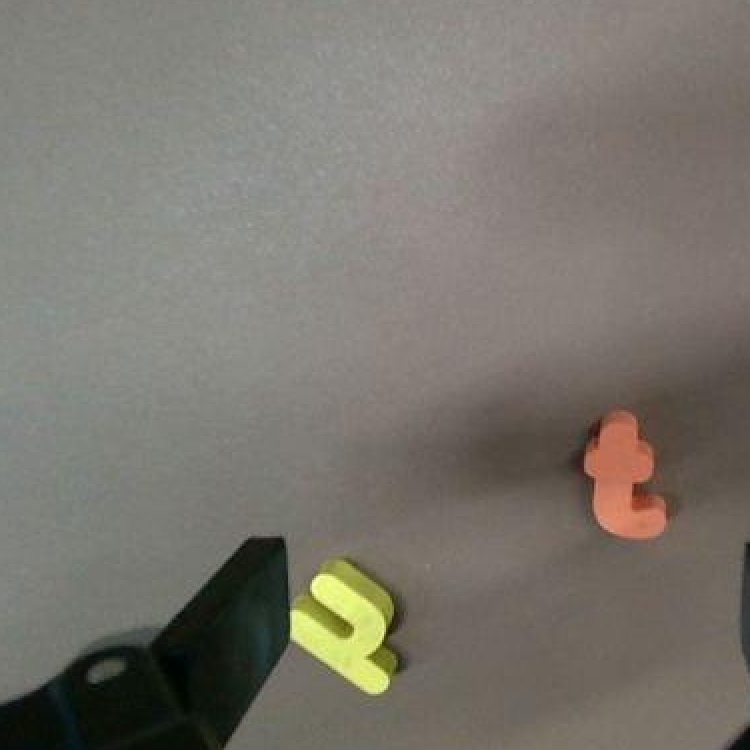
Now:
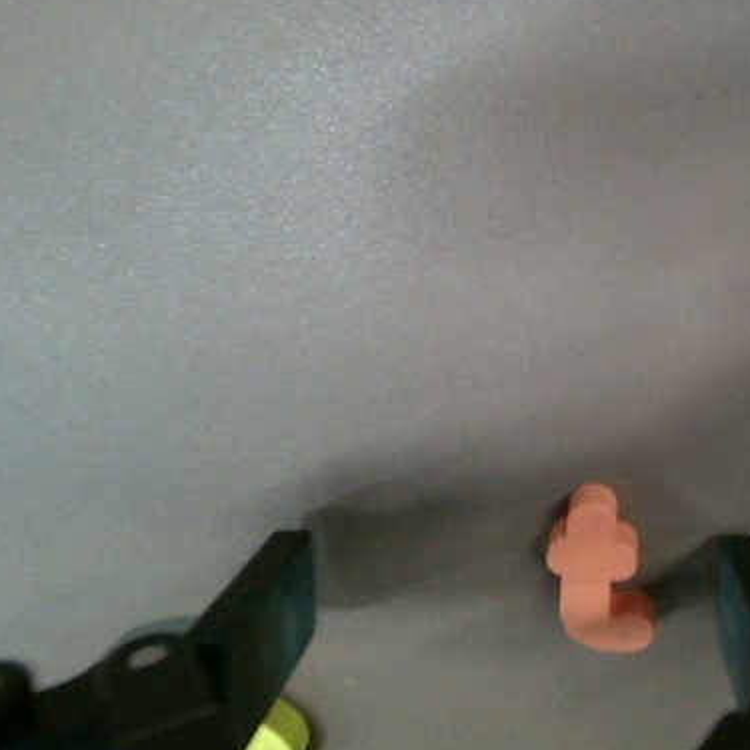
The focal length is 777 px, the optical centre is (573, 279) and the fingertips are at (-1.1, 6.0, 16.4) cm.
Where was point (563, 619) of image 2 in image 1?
[595, 511]
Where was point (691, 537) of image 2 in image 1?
[696, 452]
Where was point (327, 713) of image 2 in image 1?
[407, 593]
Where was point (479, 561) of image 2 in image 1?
[529, 467]
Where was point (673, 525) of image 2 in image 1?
[683, 442]
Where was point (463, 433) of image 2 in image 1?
[519, 370]
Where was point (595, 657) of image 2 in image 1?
[620, 540]
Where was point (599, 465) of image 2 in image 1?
[624, 395]
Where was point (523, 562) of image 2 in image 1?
[565, 467]
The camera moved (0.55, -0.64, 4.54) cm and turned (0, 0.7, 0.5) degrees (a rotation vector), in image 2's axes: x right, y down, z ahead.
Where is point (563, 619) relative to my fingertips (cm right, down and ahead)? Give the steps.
Same point in image 1: (595, 511)
Lens distortion: small
Without the rotation = (595, 511) rotated by (0, -0.7, -0.5) degrees = (588, 511)
Parallax in y = 511 - 619 = -108 px
Pixels from centre = 511 - 279 = 232 px
Depth = (focal length * move down - pixels from centre * move ahead) / parallax = (777 * (-0.64) - 232 * 4.54) / (-108) = (-497.28 - 1053.28) / (-108) = -1550.56 / (-108) = 14.4 cm
Right of the camera = (x - centre x) * depth / focal length = (563 - 573) * 14.4 / 777 = -0.2 cm
Down from the camera = (y - centre y) * depth / focal length = (619 - 279) * 14.4 / 777 = 6.3 cm
Offset = (right, down, depth) - fingertips = (-0.2, 6.3, 14.4) - (-1.1, 6.0, 16.4) = (0.9, 0.3, -2.0) cm
Between the fingers? yes
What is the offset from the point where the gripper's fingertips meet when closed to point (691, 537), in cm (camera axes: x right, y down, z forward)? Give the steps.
Same point in image 1: (696, 452)
Lens distortion: small
Without the rotation = (696, 452) rotated by (0, -0.7, -0.5) degrees = (688, 451)
Parallax in y = 451 - 537 = -86 px
Pixels from centre = 451 - 279 = 172 px
Depth = (focal length * move down - pixels from centre * move ahead) / parallax = (777 * (-0.64) - 172 * 4.54) / (-86) = (-497.28 - 780.88) / (-86) = -1278.16 / (-86) = 14.9 cm
Right of the camera = (x - centre x) * depth / focal length = (691 - 573) * 14.9 / 777 = 2.3 cm
Down from the camera = (y - centre y) * depth / focal length = (537 - 279) * 14.9 / 777 = 4.9 cm
Offset = (right, down, depth) - fingertips = (2.3, 4.9, 14.9) - (-1.1, 6.0, 16.4) = (3.4, -1.1, -1.5) cm
Between the fingers? maybe
